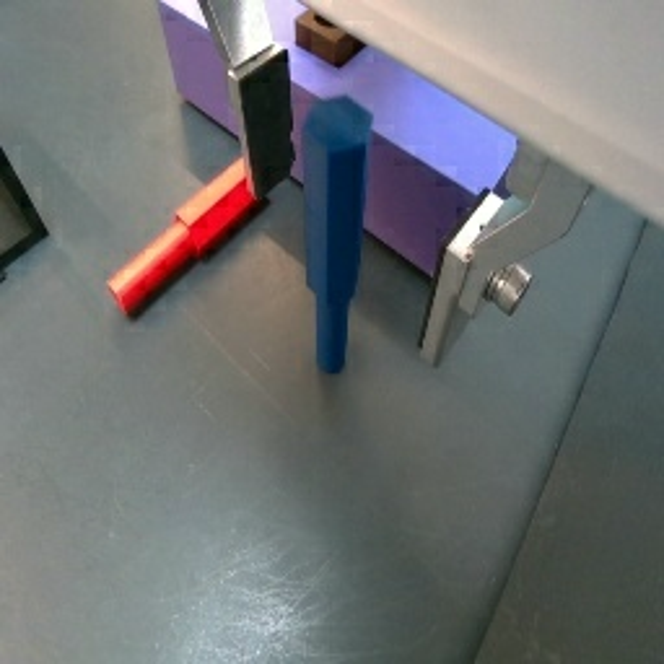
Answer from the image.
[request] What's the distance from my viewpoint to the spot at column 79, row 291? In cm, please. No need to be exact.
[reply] 22 centimeters.
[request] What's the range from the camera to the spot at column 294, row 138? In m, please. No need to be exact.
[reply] 0.24 meters.
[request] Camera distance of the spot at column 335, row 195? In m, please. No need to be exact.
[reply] 0.13 meters.
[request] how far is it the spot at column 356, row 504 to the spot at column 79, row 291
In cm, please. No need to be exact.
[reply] 17 centimeters.
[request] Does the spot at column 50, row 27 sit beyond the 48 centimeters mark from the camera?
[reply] No.
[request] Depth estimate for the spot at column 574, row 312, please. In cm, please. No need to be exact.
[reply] 22 centimeters.
